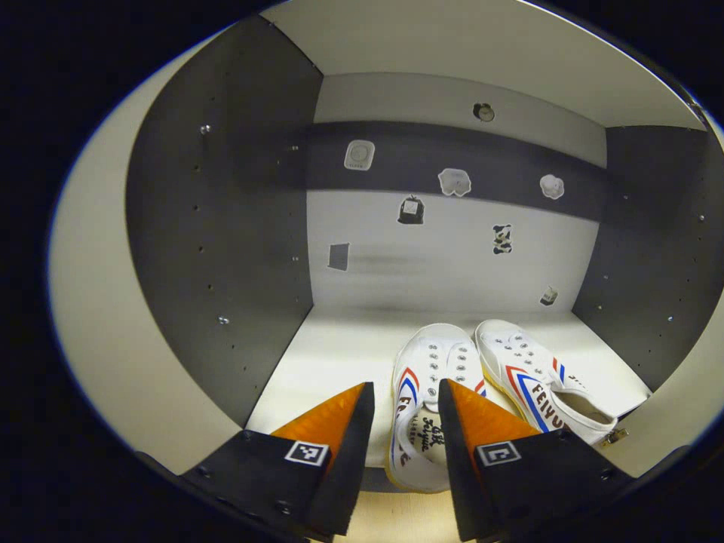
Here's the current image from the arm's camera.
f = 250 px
1. Determine the distance from the surface at <320, 345> to the shelf at <337, 354>. I need it in millimeters. Number only.
30
2. how far away is the surface at <379, 420> from the surface at <237, 151>
I need it in millimeters. Number only.
294
3. What depth does the camera see the shelf at <337, 354> at? I need it in millimeters. Number only.
281
